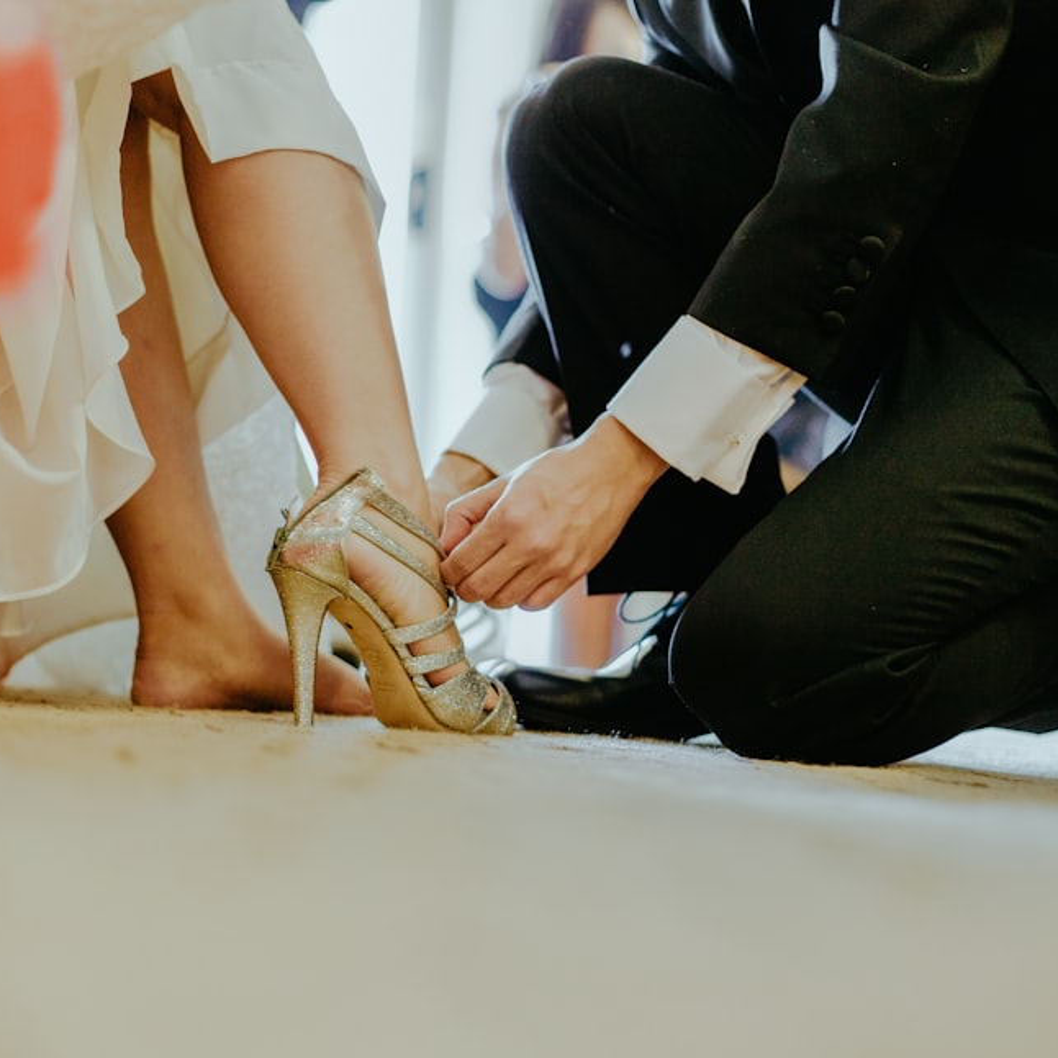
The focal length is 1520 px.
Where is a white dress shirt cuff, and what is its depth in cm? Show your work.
Pixel: (705, 402)
Opposite edges: (616, 392), (785, 411)
Apparent size = √((785 − 616)² + (411 − 392)²) = 170 px
True size ≈ 10.2 cm
Depth = focal length × true size / apparent size = 1520 × 10.2 / 170 = 91.2 cm
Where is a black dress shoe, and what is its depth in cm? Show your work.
Pixel: (605, 695)
Opposite edges: (510, 693), (677, 695)
Apparent size = √((677 − 510)² + (695 − 693)²) = 167 px
True size ≈ 12.4 cm
Depth = focal length × true size / apparent size = 1520 × 12.4 / 167 = 112.9 cm
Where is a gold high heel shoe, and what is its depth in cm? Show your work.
Pixel: (367, 623)
Opposite edges: (302, 518), (459, 731)
Apparent size = √((459 − 302)² + (731 − 518)²) = 265 px
True size ≈ 15.5 cm
Depth = focal length × true size / apparent size = 1520 × 15.5 / 265 = 88.9 cm
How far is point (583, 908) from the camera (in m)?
0.510
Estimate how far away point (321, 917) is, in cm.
50.4
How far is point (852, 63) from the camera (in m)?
0.876
